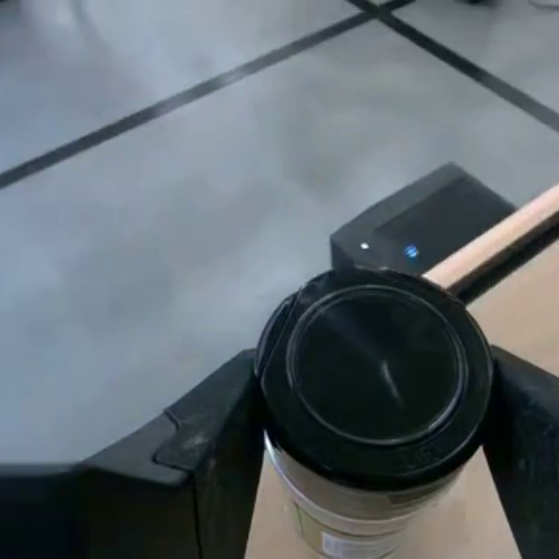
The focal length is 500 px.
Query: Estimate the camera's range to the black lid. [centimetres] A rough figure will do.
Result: about 9 cm
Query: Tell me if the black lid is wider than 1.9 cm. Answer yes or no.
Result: yes
